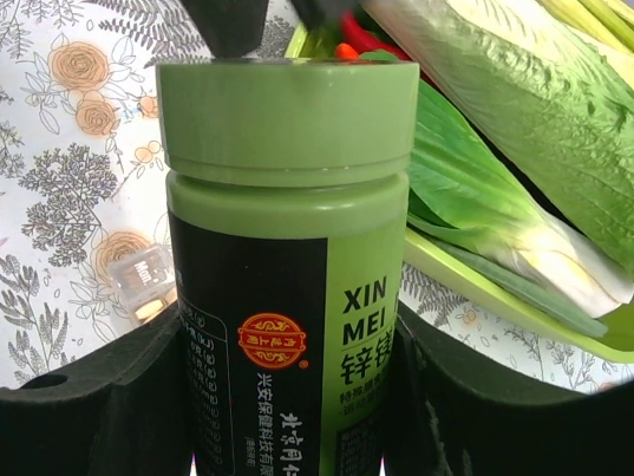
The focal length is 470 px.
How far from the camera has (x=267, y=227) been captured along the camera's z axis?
0.248 ft

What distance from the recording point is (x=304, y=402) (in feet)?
0.289

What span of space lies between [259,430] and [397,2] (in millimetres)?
300

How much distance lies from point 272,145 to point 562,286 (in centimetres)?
28.7

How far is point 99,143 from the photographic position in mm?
318

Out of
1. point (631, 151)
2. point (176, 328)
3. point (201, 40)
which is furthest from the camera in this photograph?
point (201, 40)

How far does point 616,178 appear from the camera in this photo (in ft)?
0.870

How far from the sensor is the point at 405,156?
8.6 cm

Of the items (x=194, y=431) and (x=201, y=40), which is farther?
(x=201, y=40)

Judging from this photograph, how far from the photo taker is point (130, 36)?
344 mm

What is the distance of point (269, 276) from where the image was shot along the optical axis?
7.9 centimetres

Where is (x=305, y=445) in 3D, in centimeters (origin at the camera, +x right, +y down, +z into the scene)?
(-0.2, 4.1, 9.2)

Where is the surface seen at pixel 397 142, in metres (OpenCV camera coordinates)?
(0.014, -0.017, 0.081)

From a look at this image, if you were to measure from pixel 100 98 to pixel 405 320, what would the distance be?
11.94 inches

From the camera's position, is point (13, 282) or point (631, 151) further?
point (13, 282)

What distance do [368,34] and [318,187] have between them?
0.293m

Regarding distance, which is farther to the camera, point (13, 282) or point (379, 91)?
point (13, 282)

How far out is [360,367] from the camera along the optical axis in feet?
0.300

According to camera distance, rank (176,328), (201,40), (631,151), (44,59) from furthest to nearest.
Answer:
(201,40) > (44,59) > (631,151) > (176,328)

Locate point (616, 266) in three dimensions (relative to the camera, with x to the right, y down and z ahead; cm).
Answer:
(18.7, 1.8, 29.6)

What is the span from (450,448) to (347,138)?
0.051 metres

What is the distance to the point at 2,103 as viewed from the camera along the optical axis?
30.1 centimetres

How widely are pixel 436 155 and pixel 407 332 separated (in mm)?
181
